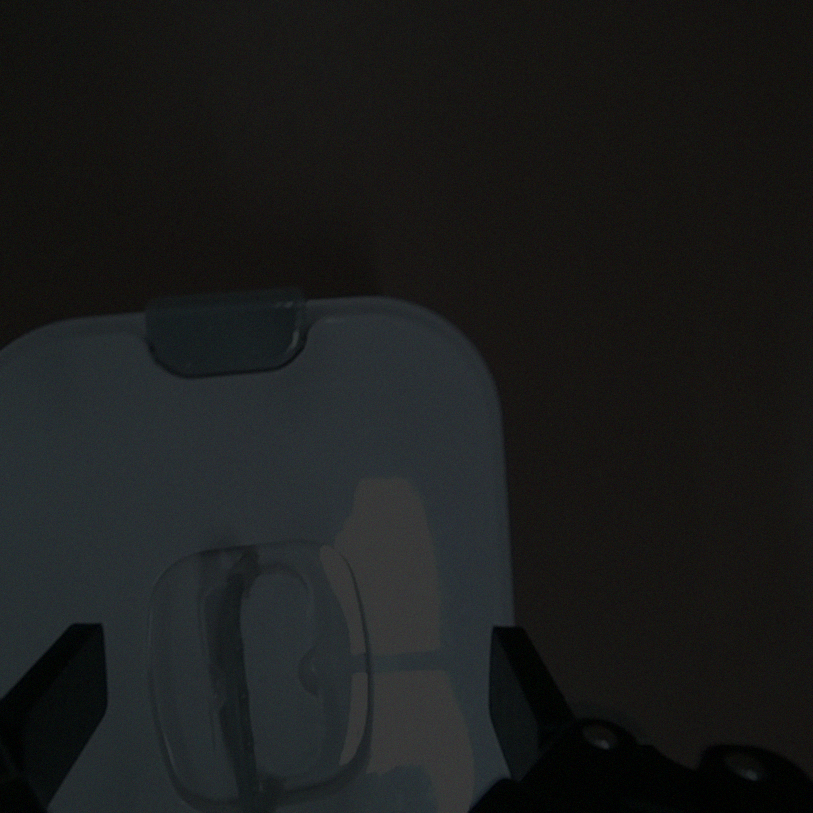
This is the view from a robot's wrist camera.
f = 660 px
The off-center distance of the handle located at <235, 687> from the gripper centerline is 3 cm to the left.
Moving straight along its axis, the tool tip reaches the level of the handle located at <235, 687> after 12 cm.
